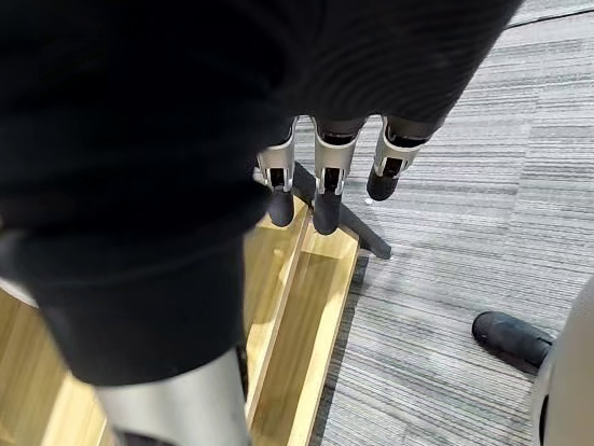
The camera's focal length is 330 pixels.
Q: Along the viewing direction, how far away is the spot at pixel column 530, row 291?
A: The camera is separated from the spot at pixel column 530, row 291 by 48.3 cm.
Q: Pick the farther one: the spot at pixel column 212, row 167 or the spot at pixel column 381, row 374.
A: In terms of distance to the camera, between the spot at pixel column 212, row 167 and the spot at pixel column 381, row 374 the larger belongs to the spot at pixel column 381, row 374.
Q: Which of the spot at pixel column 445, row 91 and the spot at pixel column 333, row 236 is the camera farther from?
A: Checking the spot at pixel column 445, row 91 against the spot at pixel column 333, row 236, the farther from the camera turns out to be the spot at pixel column 333, row 236.
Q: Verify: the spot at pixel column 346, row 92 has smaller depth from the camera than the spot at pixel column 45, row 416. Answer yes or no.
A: yes
